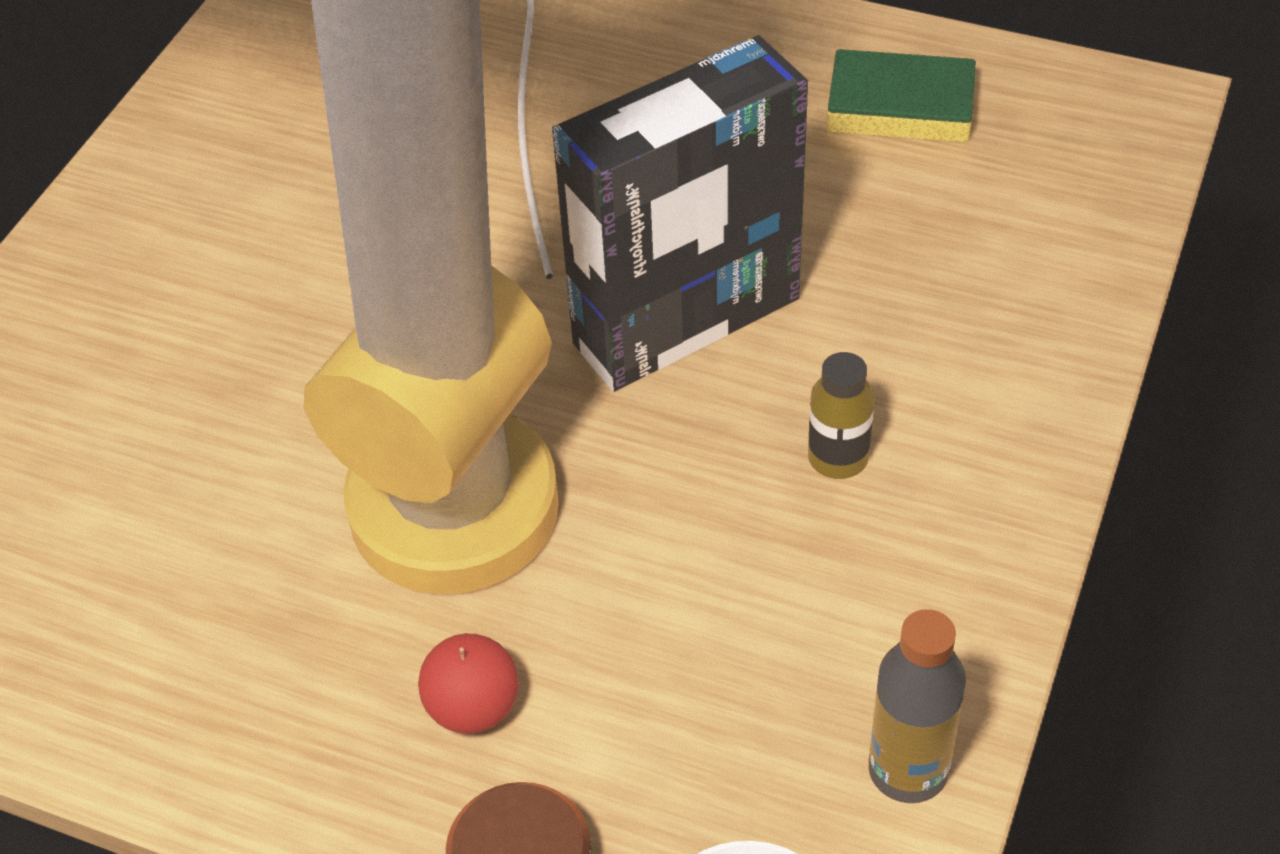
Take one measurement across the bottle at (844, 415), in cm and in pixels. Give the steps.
Actual size ≈ 4.1 cm
Endpoints: (810, 413), (872, 417)
Apparent size = √((872 − 810)² + (417 − 413)²) = 62 px
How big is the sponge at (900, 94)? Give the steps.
Actual size ≈ 11.4 cm
Endpoints: (830, 90), (972, 100)
Apparent size = √((972 − 830)² + (100 − 90)²) = 142 px
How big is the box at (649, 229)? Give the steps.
Actual size ≈ 18.1 cm
Endpoints: (565, 267), (804, 161)
Apparent size = √((804 − 565)² + (267 − 161)²) = 261 px
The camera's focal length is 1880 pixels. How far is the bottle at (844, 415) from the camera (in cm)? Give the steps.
Distance = focal length × actual size / apparent size = 1880 × 4.1 / 62 = 124.3 cm
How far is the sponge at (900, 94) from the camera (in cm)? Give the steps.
Distance = focal length × actual size / apparent size = 1880 × 11.4 / 142 = 150.9 cm
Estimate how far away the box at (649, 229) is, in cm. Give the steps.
Distance = focal length × actual size / apparent size = 1880 × 18.1 / 261 = 130.4 cm
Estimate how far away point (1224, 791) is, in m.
1.861
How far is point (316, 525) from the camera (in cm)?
129.3
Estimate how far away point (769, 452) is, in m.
1.319
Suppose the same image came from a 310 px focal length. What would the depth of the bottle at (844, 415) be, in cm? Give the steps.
Distance = focal length × actual size / apparent size = 310 × 4.1 / 62 = 20.5 cm
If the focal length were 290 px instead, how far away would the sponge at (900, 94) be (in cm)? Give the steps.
Distance = focal length × actual size / apparent size = 290 × 11.4 / 142 = 23.3 cm
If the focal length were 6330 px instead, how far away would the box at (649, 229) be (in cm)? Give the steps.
Distance = focal length × actual size / apparent size = 6330 × 18.1 / 261 = 439.0 cm
